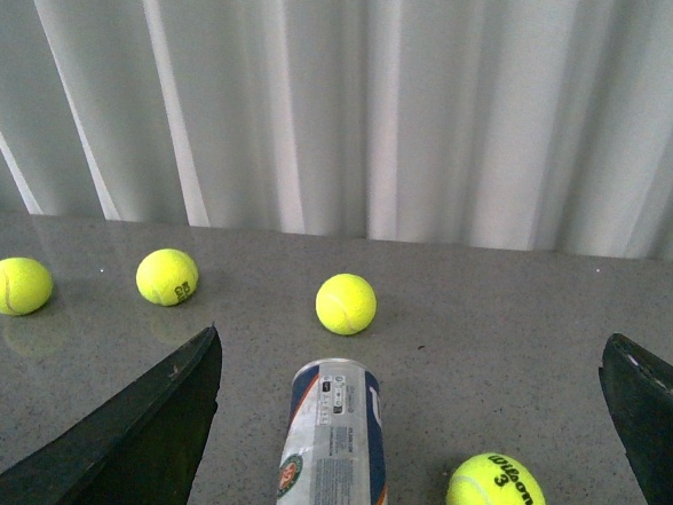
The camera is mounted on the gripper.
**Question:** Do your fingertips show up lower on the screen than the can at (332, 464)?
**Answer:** Nope

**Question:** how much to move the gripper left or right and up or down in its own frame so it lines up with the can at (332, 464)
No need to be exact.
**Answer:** Left by 3 cm, down by 21 cm

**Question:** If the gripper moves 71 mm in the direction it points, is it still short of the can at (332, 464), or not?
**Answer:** Yep

